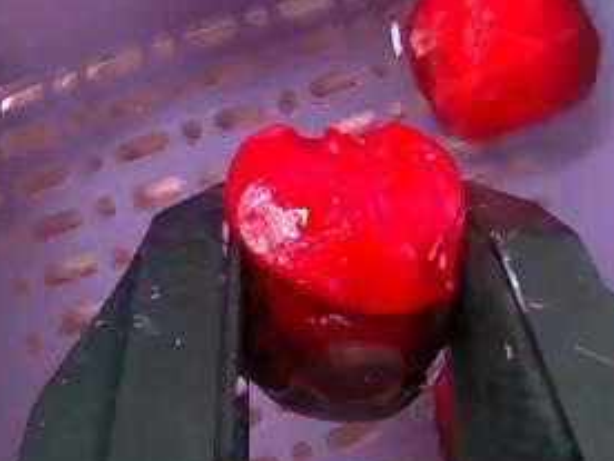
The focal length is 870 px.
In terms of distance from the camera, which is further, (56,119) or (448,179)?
(56,119)

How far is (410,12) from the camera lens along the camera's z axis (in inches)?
5.55

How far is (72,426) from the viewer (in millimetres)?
64

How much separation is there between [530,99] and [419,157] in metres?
0.058

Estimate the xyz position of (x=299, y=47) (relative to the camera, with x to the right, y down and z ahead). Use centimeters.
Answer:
(-0.1, -3.1, 14.6)

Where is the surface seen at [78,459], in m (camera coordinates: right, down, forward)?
(-0.016, 0.016, 0.062)

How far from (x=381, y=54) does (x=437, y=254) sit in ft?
0.245

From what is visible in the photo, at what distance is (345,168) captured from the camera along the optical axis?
3.25 inches

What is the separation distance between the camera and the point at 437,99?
137 mm

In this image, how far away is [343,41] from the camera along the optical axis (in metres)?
0.147

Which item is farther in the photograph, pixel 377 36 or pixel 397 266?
pixel 377 36

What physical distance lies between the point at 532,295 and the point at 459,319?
0.038 feet

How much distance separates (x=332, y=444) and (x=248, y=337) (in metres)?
0.061

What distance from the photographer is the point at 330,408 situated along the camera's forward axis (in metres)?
0.086

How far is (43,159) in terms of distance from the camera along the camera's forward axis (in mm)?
140

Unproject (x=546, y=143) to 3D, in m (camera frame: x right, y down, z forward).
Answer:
(0.039, -0.015, 0.147)

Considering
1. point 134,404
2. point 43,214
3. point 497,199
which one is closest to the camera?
point 134,404

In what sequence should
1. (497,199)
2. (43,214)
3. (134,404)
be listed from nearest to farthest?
(134,404) < (497,199) < (43,214)

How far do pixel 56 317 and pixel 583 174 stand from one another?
0.289ft

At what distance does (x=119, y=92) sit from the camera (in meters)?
0.142

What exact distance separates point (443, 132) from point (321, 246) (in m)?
0.074

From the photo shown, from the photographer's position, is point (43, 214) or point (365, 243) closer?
point (365, 243)

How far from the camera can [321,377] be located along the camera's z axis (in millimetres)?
83
